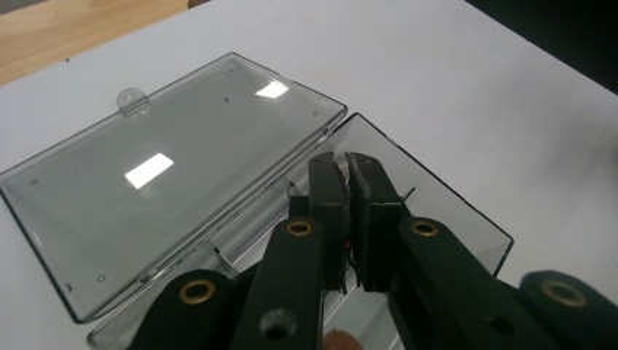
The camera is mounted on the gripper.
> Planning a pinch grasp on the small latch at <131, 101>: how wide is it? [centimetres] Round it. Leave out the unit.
2
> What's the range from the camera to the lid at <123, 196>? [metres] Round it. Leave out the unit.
0.20
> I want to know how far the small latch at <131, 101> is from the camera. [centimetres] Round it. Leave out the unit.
23
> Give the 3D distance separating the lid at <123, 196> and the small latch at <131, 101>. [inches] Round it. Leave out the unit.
3
